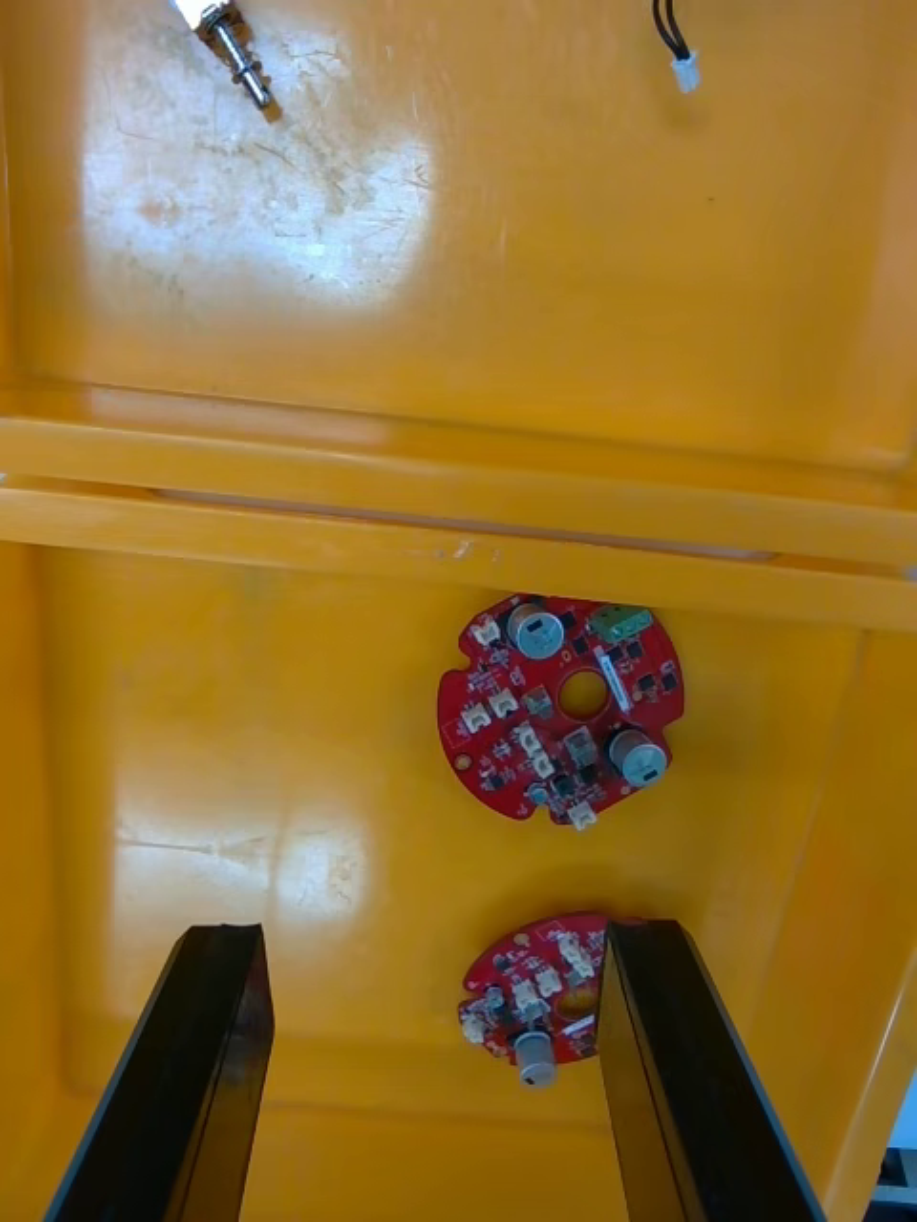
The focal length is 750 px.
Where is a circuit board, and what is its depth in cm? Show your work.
Location: (507, 728)
Endpoints: (440, 695), (666, 725)
Apparent span = sqrt((666 - 440)**2 + (725 - 695)**2) = 228 px
Actual span ~ 8.6 cm
Distance = focal length * actual span / apparent span = 750 * 8.6 / 228 = 28.3 cm
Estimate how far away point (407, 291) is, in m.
0.239
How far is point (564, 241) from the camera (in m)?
0.235
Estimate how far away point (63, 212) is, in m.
0.231
